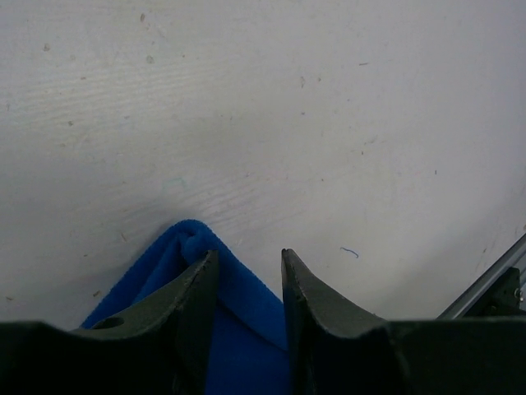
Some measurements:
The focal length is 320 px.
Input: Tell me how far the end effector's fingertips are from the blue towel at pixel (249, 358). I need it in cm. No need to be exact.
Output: About 10 centimeters from the blue towel at pixel (249, 358).
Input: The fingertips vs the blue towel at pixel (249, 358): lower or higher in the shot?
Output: The fingertips are higher in the shot.
